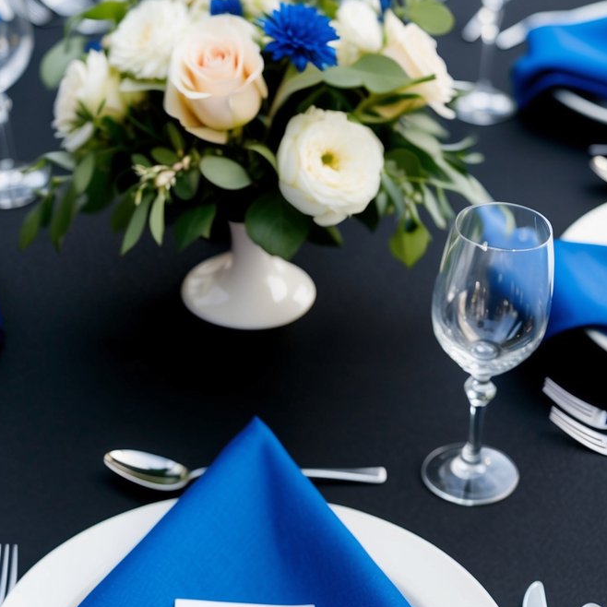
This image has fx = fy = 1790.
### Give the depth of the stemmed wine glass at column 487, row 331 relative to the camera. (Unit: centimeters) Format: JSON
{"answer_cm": 101.1}

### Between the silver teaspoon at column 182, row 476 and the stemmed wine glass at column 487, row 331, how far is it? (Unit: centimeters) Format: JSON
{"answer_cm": 20.1}

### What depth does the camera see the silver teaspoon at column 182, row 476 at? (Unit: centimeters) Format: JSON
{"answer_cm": 106.6}

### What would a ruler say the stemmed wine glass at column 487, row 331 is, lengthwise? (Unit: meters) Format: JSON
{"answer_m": 0.171}

